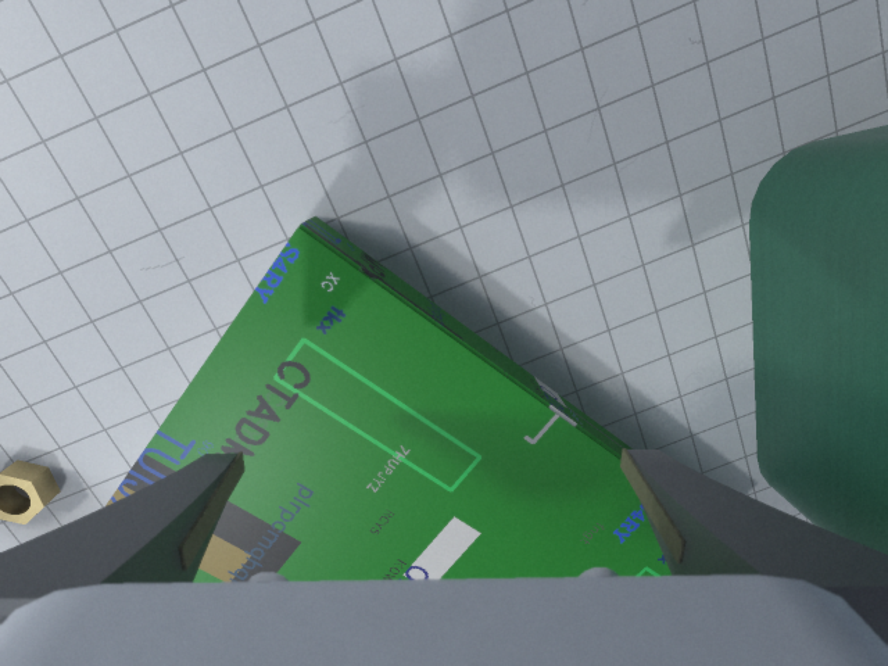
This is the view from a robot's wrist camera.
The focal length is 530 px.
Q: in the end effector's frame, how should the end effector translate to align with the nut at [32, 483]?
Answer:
12.2 cm to the left and 3.5 cm down
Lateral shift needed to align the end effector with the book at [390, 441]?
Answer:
1.2 cm to the left
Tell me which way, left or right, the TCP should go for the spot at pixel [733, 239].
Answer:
right
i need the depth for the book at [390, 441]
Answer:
about 14.9 cm
